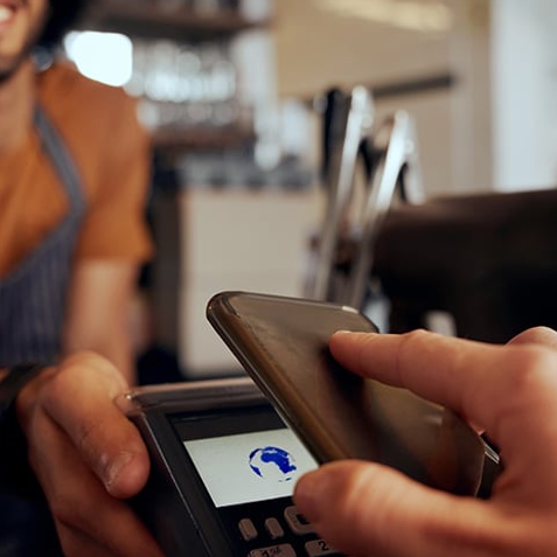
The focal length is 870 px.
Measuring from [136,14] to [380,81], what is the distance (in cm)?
89

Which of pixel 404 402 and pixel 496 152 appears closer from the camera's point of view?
pixel 404 402

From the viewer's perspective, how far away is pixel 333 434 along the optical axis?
0.27 meters

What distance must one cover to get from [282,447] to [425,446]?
0.33ft

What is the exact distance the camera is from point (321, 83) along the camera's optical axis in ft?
11.4

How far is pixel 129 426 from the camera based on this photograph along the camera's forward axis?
1.16ft

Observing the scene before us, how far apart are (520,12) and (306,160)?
98 cm

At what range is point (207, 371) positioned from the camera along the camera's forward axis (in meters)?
1.82

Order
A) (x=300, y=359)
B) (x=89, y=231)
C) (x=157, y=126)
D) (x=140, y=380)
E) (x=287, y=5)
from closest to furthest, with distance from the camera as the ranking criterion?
(x=300, y=359), (x=89, y=231), (x=140, y=380), (x=157, y=126), (x=287, y=5)

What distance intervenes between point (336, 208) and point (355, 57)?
107 inches

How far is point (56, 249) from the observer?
1127 millimetres

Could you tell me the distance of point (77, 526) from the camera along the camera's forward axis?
1.25 feet

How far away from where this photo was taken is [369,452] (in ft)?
0.91

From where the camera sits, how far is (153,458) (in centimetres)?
34

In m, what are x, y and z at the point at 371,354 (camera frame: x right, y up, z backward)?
(0.03, -0.03, -0.30)

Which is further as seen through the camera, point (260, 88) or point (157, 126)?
point (260, 88)

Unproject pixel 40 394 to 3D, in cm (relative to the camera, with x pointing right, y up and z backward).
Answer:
(-12, -6, -43)

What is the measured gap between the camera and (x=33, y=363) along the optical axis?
49cm

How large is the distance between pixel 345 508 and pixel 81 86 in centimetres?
114

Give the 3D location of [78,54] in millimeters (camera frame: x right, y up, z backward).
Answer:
(-723, 811, -3173)

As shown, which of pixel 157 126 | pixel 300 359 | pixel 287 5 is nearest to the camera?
pixel 300 359

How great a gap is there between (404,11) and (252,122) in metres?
0.70
